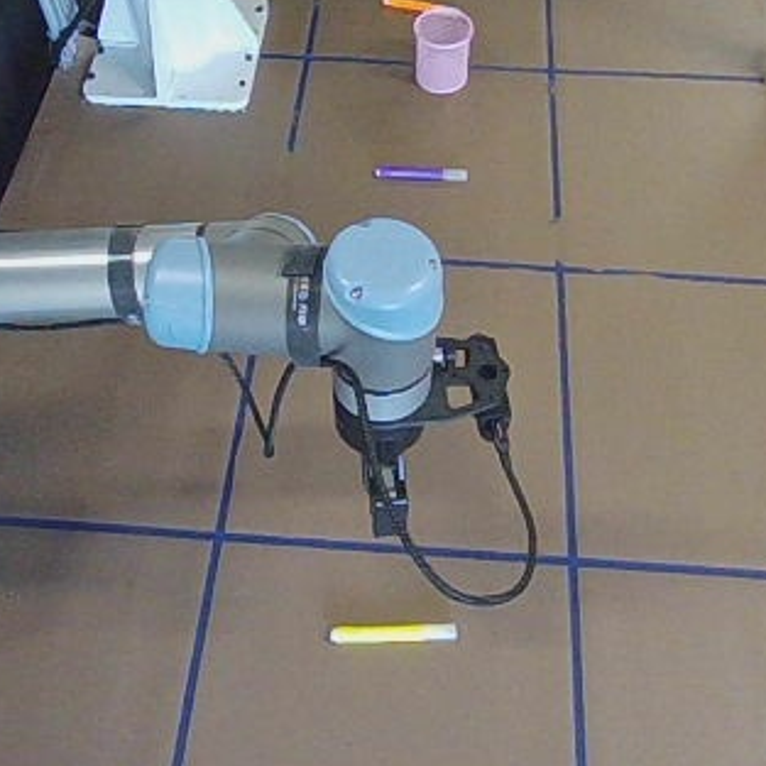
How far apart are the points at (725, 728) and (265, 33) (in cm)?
118.1
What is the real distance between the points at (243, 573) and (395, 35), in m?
0.91
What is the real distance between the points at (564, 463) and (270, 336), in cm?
59.0
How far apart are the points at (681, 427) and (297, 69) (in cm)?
80.8
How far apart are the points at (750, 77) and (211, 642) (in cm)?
116.4
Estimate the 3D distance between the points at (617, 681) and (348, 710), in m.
0.28
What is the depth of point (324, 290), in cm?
57.6
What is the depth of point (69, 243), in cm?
71.8
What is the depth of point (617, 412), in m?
1.11
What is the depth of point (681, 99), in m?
1.43
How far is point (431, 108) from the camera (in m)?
1.41
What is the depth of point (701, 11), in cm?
155.7
